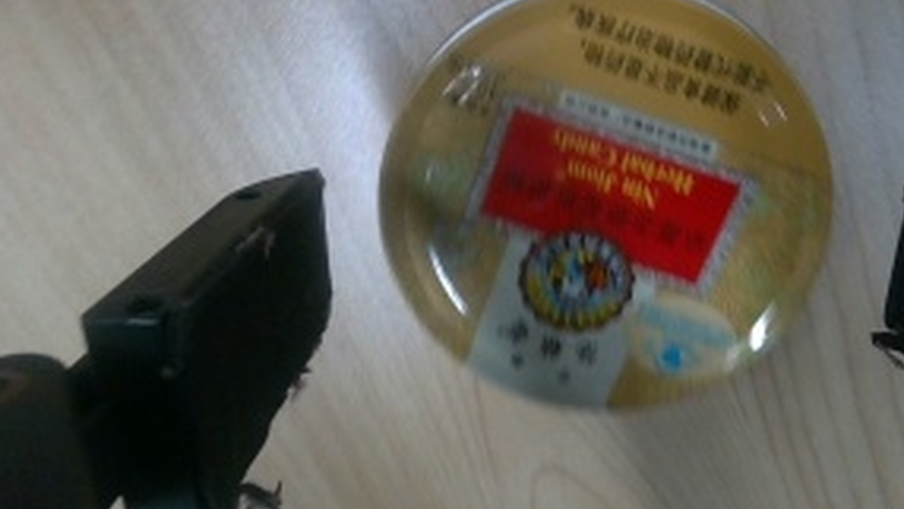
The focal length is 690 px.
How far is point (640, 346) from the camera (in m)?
0.129
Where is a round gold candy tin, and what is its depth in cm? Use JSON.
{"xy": [602, 191], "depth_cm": 12.1}
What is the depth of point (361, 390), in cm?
15.0
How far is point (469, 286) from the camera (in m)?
0.128
